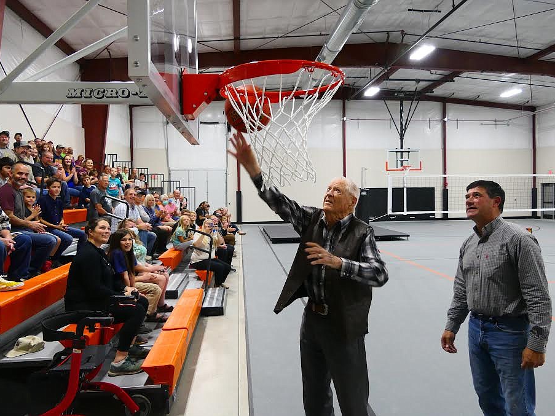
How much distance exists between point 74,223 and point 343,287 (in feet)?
24.5

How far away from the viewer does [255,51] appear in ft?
42.2

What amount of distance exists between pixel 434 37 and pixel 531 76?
21.1 feet

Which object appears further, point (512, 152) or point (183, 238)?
point (512, 152)

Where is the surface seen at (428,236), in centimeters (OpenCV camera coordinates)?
(538, 103, 1355)

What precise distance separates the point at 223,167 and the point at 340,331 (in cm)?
1611

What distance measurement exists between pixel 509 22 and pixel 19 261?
13312 mm

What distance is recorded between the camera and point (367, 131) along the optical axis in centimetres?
1997

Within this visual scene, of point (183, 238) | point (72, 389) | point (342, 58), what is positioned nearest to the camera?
point (72, 389)

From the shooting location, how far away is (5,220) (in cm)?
454

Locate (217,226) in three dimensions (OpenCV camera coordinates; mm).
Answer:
(-1263, 388, 8122)

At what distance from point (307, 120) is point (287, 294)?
182 cm

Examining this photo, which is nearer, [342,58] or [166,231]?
[166,231]

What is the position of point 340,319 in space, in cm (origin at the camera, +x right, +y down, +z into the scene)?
(35, 62, 213)

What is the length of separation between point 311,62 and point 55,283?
362cm

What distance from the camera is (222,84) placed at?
9.40ft

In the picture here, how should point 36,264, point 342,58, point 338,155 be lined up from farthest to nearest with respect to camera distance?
point 338,155 → point 342,58 → point 36,264

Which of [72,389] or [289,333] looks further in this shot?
[289,333]

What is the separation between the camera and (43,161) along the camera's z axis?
7.47 meters

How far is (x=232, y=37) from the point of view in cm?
1160

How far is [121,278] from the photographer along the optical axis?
445 centimetres

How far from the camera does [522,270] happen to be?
2096 mm

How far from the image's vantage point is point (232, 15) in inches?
406
